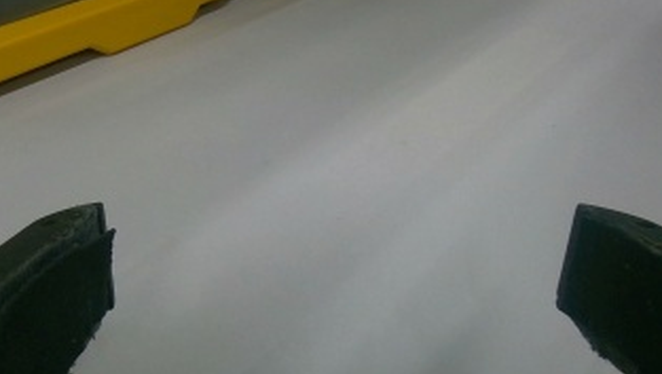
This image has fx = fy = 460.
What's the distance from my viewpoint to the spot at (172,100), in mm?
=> approx. 206 mm
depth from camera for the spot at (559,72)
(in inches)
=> approx. 9.8 in
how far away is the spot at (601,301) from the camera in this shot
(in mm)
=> approx. 75 mm
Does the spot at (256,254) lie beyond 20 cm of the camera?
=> no
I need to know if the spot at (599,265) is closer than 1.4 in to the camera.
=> no
